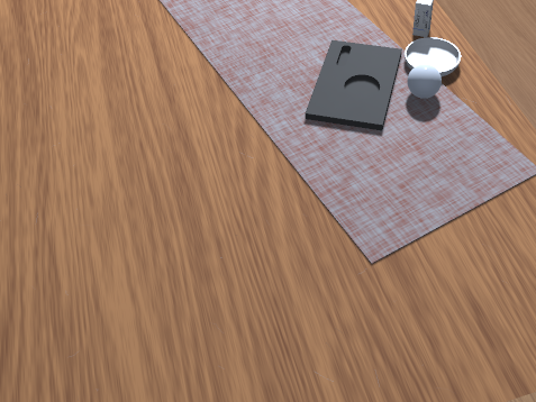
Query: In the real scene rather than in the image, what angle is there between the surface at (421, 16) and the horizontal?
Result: ~90°
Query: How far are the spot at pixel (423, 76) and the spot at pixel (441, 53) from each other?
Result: ~103 millimetres
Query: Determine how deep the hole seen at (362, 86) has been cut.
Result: ~6 millimetres
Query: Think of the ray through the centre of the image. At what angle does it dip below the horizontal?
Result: ~51°
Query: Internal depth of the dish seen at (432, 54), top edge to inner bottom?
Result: ~10 millimetres
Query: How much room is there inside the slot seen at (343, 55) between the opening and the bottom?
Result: ~8 millimetres
